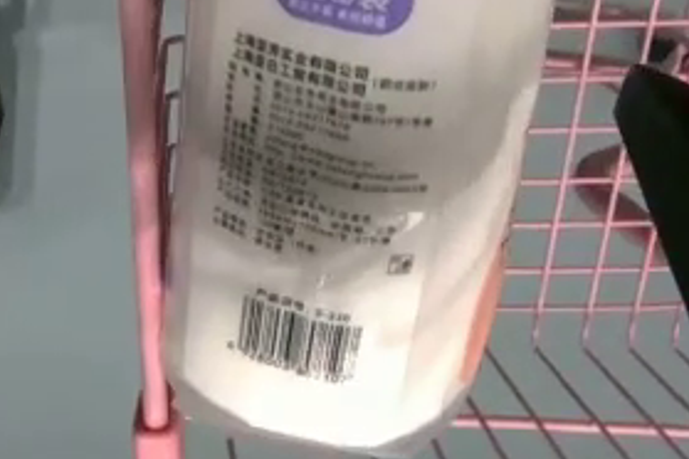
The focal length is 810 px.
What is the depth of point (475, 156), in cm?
15.2
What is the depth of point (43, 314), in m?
1.080
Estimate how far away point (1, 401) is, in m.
1.140
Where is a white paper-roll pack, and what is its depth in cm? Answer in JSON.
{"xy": [369, 50], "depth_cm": 14.0}
